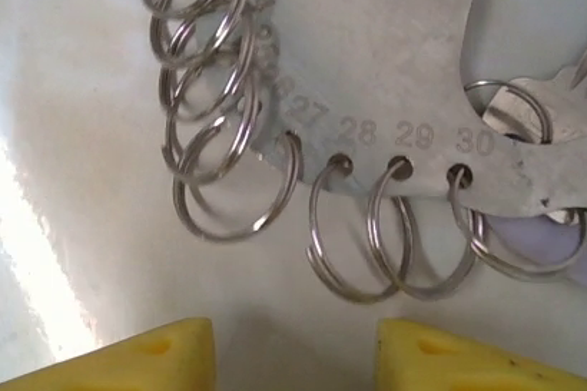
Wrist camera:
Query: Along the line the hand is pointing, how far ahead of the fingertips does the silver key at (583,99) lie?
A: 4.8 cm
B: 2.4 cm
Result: B
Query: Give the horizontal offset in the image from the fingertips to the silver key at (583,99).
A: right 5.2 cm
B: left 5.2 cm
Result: A
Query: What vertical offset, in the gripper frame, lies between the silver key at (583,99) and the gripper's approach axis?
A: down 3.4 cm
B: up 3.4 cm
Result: B
